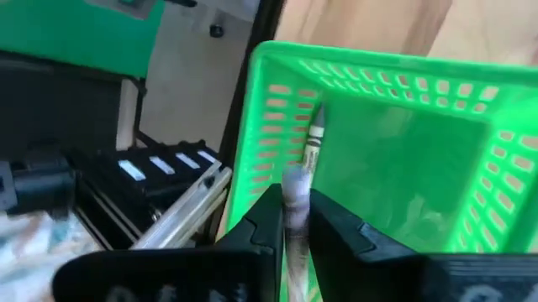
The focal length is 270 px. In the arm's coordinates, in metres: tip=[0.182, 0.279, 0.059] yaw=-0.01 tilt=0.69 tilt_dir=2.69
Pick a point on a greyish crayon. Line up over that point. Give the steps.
Greyish crayon: pixel (300, 181)
Spot straight below the gripper: (355, 176)
Error right in the image ~ 0.009 m (measured in the arm's xy plane; from this camera angle, the point appears left of the landing spot)
Error up in the image ~ 0.010 m
Image right, in the arm's axes = (cos(yaw), sin(yaw)) = (cos(-0.01), sin(-0.01)) = (1.000, -0.010)
Image up, in the arm's axes = (-sin(yaw), cos(yaw)) = (0.010, 1.000)
Move = error right * image right + error up * image up = 0.009 * (1.000, -0.010) + 0.010 * (0.010, 1.000) = (0.009, 0.010) m
New position = tip + move = (0.182, 0.279) + (0.009, 0.010) = (0.191, 0.289) m
Distance to move = sqrt(0.009**2 + 0.010**2) = 0.013 m
Lined up before moving (within 0.02 m)? 0.013 < 0.02, so yes
